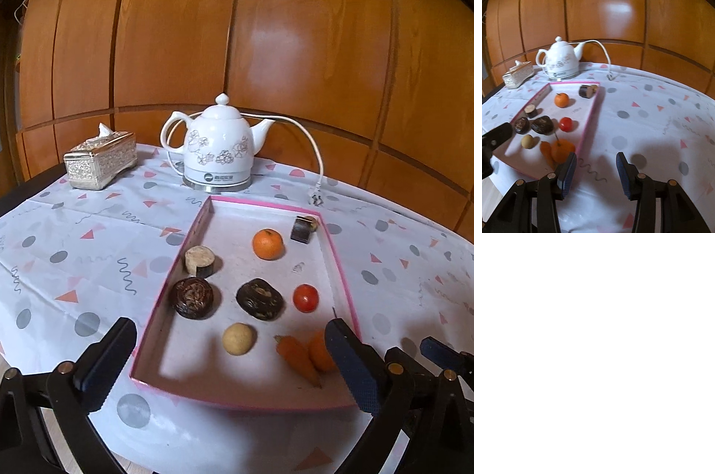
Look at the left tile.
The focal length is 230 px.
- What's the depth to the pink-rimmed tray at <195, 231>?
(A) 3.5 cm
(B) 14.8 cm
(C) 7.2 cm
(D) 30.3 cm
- (D) 30.3 cm
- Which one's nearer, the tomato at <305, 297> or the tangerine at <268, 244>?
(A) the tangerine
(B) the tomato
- (B) the tomato
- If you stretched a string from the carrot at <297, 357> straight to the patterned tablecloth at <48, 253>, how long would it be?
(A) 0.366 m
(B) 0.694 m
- (A) 0.366 m
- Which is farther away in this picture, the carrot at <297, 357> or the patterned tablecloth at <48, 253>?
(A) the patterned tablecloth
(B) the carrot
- (A) the patterned tablecloth
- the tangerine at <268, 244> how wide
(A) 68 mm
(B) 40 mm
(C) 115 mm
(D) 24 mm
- (B) 40 mm
